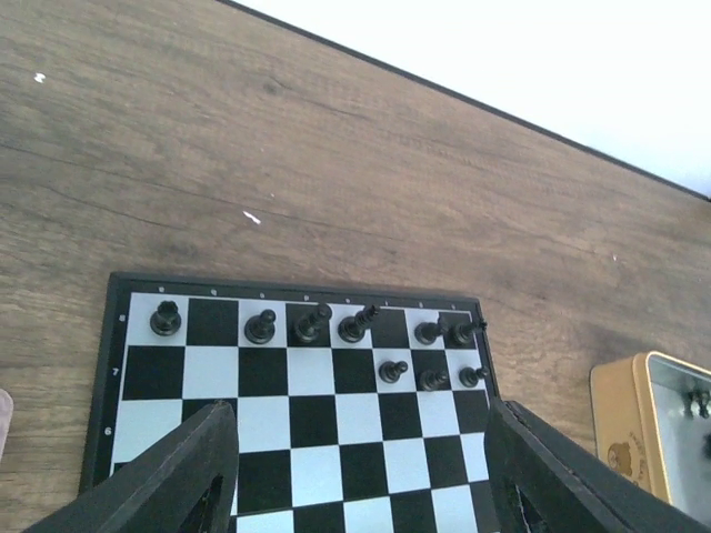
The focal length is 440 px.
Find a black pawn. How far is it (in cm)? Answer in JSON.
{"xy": [167, 319], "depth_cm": 26.3}
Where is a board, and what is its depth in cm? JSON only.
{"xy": [347, 450], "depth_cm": 27.7}
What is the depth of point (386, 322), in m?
0.33
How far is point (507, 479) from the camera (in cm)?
8.2
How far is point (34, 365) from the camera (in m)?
0.24
